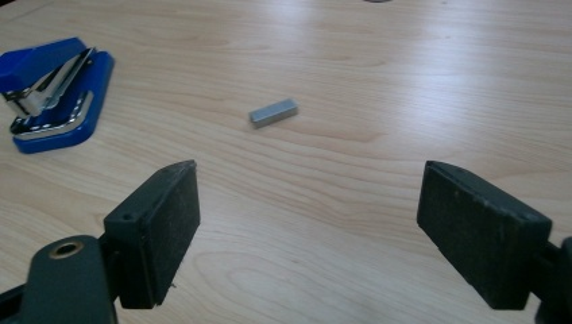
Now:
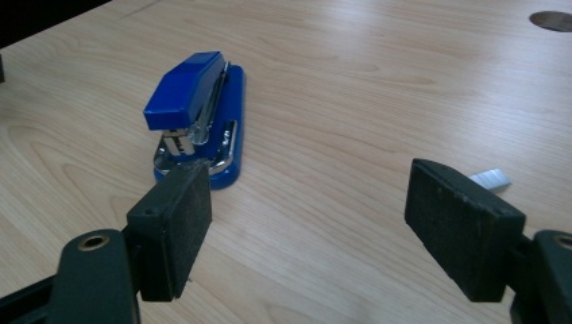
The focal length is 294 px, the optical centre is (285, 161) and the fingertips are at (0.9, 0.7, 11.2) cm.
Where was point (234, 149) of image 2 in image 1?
[86, 113]
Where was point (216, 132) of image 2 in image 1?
[69, 101]
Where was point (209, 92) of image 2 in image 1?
[58, 68]
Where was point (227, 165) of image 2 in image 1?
[77, 124]
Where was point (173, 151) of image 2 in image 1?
[18, 114]
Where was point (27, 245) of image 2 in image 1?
out of view
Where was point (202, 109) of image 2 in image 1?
[51, 80]
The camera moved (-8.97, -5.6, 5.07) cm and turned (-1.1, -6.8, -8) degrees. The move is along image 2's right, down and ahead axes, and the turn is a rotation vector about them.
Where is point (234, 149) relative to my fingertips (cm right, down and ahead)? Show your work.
Match in image 1: (86, 113)
Lens distortion: small
Corrected for the turn = (86, 113) rotated by (1.1, 6.8, 8) degrees = (141, 87)
Shift in x = 141 - 234 = -93 px
Pixels from centre = 141 - 285 = -144 px
Depth = (focal length · move right - pixels from centre · move ahead) / shift = (294 · (-8.97) - (-144) · 5.07) / (-93) = (-2637.18 - (-730.08)) / (-93) = -1907.1 / (-93) = 20.5 cm
Right of the camera = (x - centre x) · depth / focal length = (234 - 285) · 20.5 / 294 = -3.6 cm
Down from the camera = (y - centre y) · depth / focal length = (149 - 161) · 20.5 / 294 = -0.8 cm
Offset = (right, down, depth) - fingertips = (-3.6, -0.8, 20.5) - (0.9, 0.7, 11.2) = (-4.5, -1.5, 9.3) cm
If I closed now, would that point be between the fingertips? no
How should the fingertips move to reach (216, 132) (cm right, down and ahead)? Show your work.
Match in image 1: (69, 101)
Lens distortion: small
Corrected for the turn = (69, 101) rotated by (1.1, 6.8, 8) degrees = (127, 74)
Shift in x = 127 - 216 = -89 px
Pixels from centre = 127 - 285 = -158 px
Depth = (focal length · move right - pixels from centre · move ahead) / shift = (294 · (-8.97) - (-158) · 5.07) / (-89) = (-2637.18 - (-801.06)) / (-89) = -1836.12 / (-89) = 20.6 cm
Right of the camera = (x - centre x) · depth / focal length = (216 - 285) · 20.6 / 294 = -4.8 cm
Down from the camera = (y - centre y) · depth / focal length = (132 - 161) · 20.6 / 294 = -2.0 cm
Offset = (right, down, depth) - fingertips = (-4.8, -2.0, 20.6) - (0.9, 0.7, 11.2) = (-5.7, -2.7, 9.4) cm
If I closed now, would that point be between the fingertips? no
